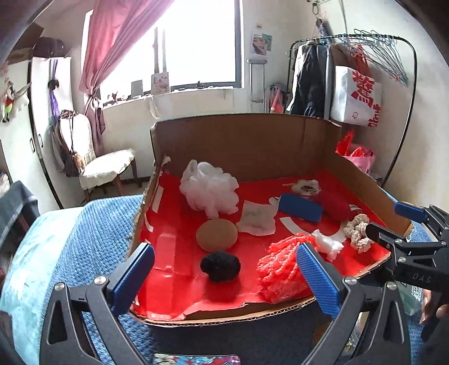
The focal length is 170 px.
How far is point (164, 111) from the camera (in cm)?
146.1
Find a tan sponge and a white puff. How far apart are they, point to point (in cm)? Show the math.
Tan sponge: at (217, 234), depth ≈ 22.6 cm
White puff: at (209, 189), depth ≈ 23.1 cm
Difference across the image ≈ 6.1 cm
Depth difference = 23.1 − 22.6 = 0.5 cm
Total distance = √(difference across the image² + depth difference²) = √(6.1² + 0.5²) = 6.1 cm
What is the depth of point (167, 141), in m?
0.282
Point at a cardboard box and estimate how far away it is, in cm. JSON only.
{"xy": [247, 140], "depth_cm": 30.3}
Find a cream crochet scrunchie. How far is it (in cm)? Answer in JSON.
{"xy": [358, 232], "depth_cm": 19.1}
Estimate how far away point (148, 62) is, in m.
1.224
